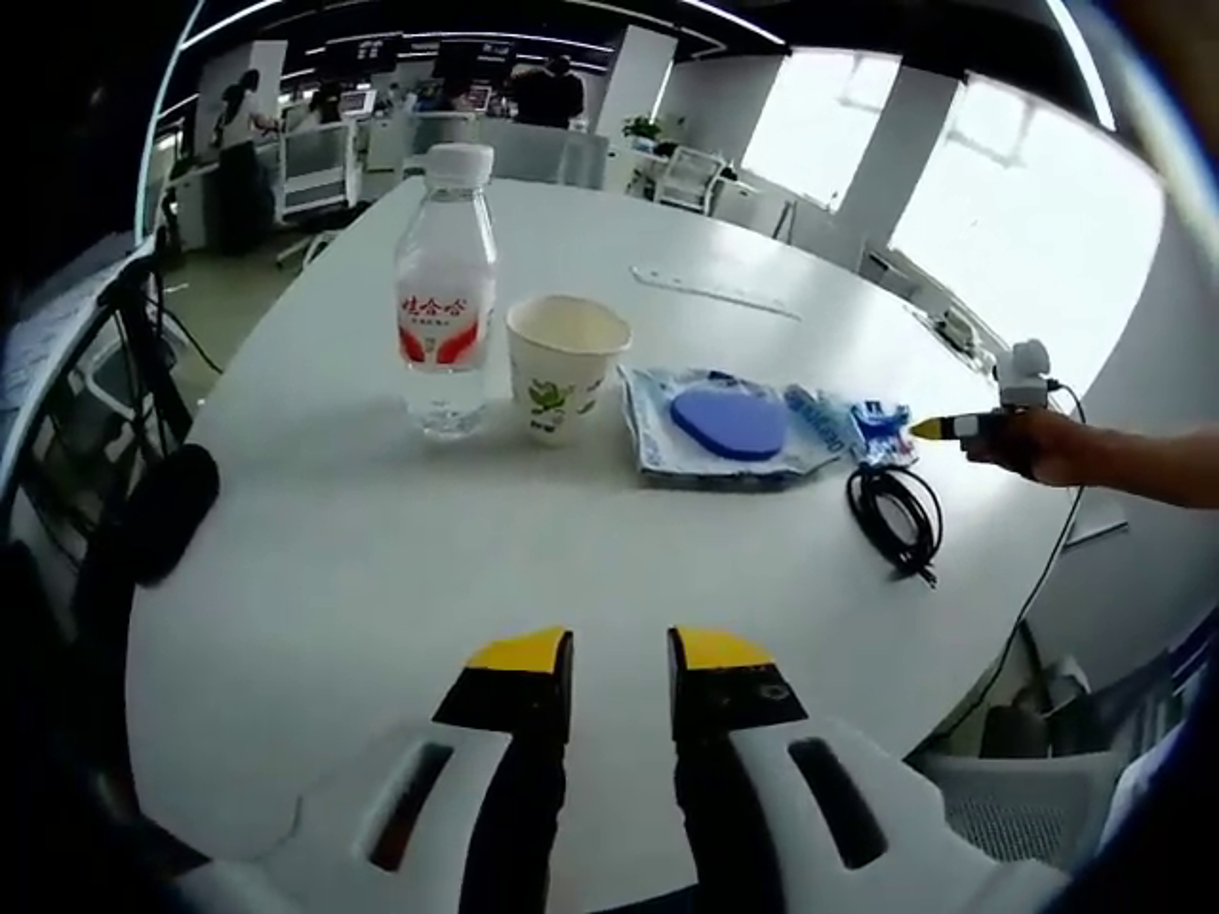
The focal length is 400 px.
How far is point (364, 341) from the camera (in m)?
0.29
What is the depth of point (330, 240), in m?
1.75
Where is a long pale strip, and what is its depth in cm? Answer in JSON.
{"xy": [715, 292], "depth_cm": 54.2}
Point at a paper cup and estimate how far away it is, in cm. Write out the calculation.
Pixel: (562, 364)
Endpoints: (507, 335), (597, 388)
Size in the image = sqrt((597 - 507)**2 + (388 - 335)**2) = 104 px
True size ~ 6.0 cm
Depth = focal length * true size / size in the image = 400 * 6.0 / 104 = 23.1 cm
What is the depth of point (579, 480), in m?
0.25
